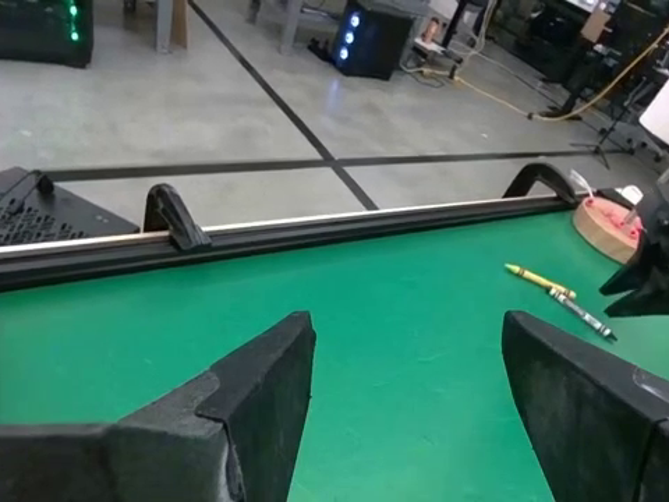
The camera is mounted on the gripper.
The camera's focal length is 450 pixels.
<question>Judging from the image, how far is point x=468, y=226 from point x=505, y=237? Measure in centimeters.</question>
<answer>About 4.8 centimeters.</answer>
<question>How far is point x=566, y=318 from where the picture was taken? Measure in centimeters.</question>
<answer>About 44.1 centimeters.</answer>
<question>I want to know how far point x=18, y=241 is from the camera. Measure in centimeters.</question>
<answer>About 54.7 centimeters.</answer>
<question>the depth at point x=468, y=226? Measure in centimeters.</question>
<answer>About 50.9 centimeters.</answer>
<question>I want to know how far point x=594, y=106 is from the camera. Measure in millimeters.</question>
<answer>About 2559 millimeters.</answer>
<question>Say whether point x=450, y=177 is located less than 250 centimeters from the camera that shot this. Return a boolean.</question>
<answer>True</answer>
